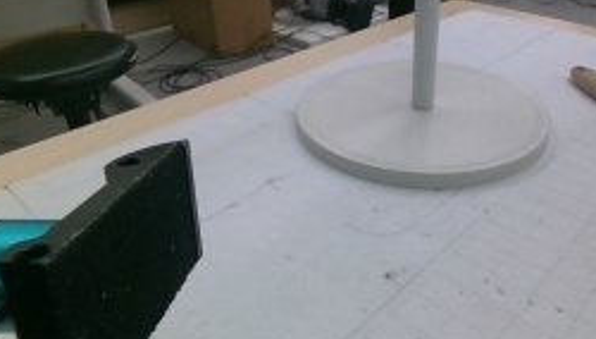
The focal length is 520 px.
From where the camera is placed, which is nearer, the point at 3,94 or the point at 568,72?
the point at 568,72

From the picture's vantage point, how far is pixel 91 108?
4.059 ft

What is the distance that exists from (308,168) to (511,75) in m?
0.260

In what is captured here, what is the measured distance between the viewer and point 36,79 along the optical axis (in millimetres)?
1115

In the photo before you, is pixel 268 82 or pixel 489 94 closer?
pixel 489 94

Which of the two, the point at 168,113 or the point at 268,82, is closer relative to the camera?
the point at 168,113

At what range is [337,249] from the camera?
30.3 centimetres

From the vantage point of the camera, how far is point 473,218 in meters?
0.316

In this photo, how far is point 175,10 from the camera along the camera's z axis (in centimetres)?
254.8

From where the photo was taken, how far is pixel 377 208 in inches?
13.11

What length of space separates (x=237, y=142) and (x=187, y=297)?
162mm

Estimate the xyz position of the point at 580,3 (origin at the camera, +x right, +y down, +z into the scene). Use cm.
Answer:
(165.4, -97.2, 277.5)

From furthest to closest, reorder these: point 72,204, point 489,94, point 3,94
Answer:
point 3,94
point 489,94
point 72,204

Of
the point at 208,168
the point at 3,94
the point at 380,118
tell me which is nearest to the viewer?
the point at 208,168

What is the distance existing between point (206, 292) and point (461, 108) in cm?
25.5

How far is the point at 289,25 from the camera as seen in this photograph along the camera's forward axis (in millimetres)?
2556

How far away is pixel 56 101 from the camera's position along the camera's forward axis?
115.7 centimetres

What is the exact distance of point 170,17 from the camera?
104.19 inches

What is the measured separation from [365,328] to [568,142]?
0.245m

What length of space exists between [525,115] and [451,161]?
0.101 metres

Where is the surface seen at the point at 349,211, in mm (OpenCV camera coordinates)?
(34, 26, 332)

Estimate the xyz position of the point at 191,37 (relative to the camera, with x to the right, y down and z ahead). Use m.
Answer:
(-0.490, -0.628, 2.513)
